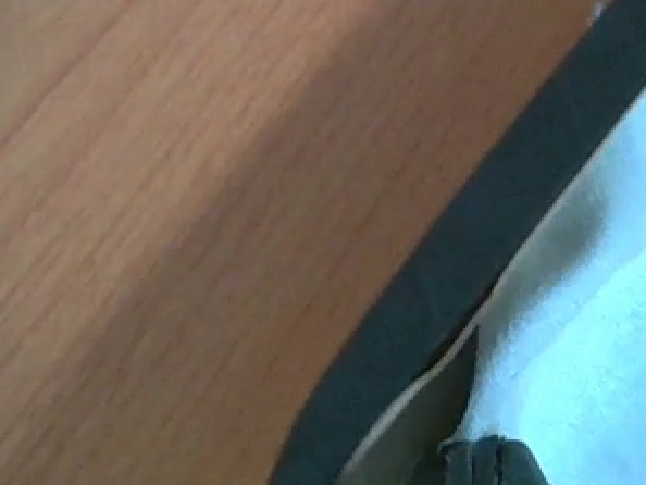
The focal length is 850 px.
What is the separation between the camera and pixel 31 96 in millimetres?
157

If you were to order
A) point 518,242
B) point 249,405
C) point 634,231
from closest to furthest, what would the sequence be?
1. point 518,242
2. point 634,231
3. point 249,405

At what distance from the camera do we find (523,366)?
4.69 inches

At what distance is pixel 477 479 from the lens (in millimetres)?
82

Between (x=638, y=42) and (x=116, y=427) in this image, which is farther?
(x=116, y=427)

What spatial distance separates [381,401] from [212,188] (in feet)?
0.235

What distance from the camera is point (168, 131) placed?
0.153 meters

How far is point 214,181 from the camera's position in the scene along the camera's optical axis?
150mm

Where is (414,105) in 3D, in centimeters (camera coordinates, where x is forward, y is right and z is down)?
(14.8, 1.6, -2.4)

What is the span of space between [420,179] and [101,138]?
5.6cm

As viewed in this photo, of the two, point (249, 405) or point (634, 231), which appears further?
point (249, 405)

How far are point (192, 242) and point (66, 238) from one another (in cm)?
2.1

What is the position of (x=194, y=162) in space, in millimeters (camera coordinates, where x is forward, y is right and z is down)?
(151, -22, -14)

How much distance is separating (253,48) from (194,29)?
1.1 centimetres

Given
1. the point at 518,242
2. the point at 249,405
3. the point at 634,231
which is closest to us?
the point at 518,242

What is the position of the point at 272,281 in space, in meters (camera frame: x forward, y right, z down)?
(0.146, -0.008, 0.006)

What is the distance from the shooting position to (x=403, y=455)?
95 millimetres

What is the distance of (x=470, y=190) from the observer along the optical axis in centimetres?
9.5

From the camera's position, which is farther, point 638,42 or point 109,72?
point 109,72

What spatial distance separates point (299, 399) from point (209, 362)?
1.6cm

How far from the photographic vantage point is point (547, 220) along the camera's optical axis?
0.294 ft

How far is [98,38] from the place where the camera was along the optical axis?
6.20 inches

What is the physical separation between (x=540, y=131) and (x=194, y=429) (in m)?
0.079
